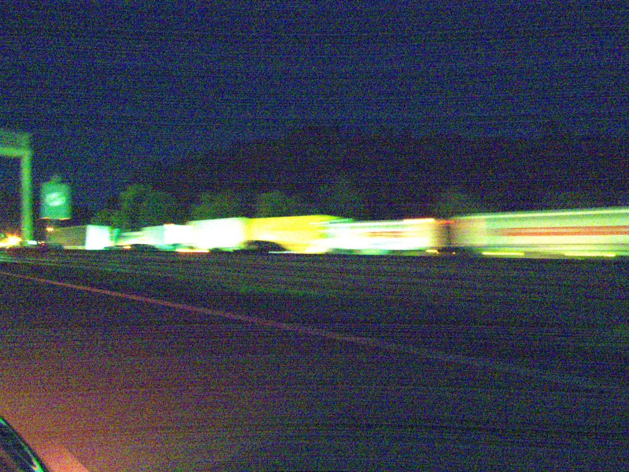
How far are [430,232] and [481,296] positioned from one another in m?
14.4

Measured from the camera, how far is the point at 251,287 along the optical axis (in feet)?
35.8

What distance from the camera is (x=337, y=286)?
723cm

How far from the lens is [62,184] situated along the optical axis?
22.5 meters

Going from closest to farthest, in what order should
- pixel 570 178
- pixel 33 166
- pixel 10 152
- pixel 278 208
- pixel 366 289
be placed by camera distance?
1. pixel 366 289
2. pixel 33 166
3. pixel 10 152
4. pixel 278 208
5. pixel 570 178

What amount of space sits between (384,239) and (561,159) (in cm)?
5684

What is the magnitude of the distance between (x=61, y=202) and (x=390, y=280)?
2227 centimetres

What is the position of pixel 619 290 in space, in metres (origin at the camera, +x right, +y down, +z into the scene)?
(3.82, 0.66, 4.92)

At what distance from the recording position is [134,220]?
2653 inches

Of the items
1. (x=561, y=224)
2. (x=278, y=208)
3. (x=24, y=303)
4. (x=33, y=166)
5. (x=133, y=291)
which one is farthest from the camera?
(x=278, y=208)

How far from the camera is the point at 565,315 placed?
5.22 m

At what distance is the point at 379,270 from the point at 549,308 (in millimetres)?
2790

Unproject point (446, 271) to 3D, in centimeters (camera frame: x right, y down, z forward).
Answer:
(215, 57, 641)

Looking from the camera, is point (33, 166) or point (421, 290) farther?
point (33, 166)

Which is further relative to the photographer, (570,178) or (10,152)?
(570,178)

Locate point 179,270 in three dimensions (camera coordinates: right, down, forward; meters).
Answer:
(-4.02, 0.99, 11.67)

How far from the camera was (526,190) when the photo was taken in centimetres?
5895

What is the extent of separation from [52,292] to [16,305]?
2513 mm

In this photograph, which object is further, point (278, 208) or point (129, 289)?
point (278, 208)

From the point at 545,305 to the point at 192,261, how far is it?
29.4 feet

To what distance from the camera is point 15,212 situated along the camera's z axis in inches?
1007

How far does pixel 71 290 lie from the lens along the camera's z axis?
11978 millimetres

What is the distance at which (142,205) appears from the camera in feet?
207
